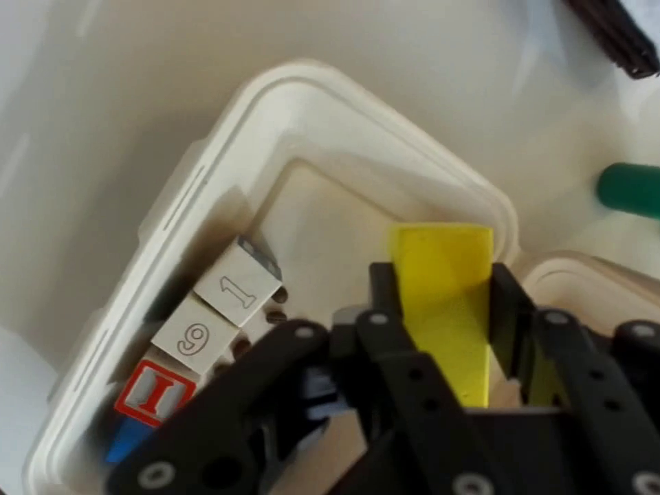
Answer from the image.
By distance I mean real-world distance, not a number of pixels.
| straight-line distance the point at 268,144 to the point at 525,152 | 151 mm |
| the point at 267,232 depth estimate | 269 mm |
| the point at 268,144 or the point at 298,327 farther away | the point at 268,144 |
